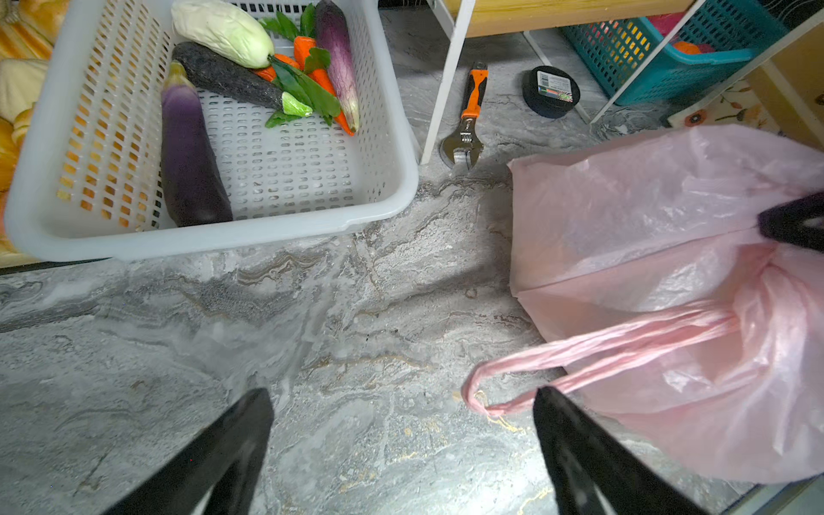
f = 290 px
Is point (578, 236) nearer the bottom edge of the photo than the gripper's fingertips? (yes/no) No.
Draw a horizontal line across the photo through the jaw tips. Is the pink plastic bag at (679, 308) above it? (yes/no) Yes.
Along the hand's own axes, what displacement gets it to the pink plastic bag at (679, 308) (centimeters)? It's 16.8 cm right, 2.4 cm down and 7.5 cm forward.
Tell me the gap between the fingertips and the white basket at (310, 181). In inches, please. Something like 11.0 in.
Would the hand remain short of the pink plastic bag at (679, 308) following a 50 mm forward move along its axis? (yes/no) yes
